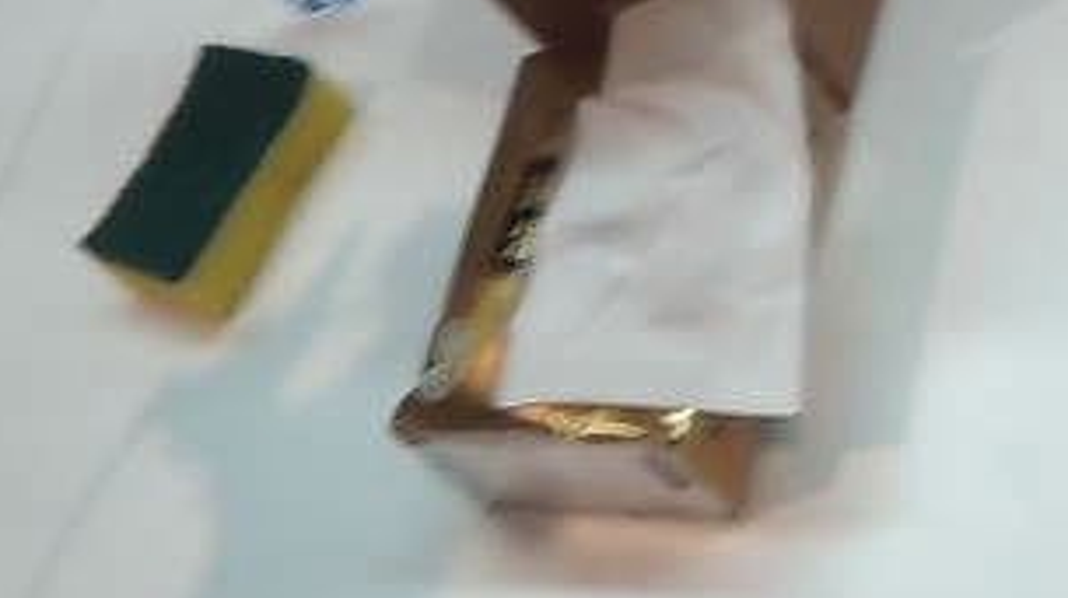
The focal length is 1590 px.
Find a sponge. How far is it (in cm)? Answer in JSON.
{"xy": [194, 225], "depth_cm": 61.6}
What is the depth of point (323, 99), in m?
0.630
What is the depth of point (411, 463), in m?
0.539
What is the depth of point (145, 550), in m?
0.590
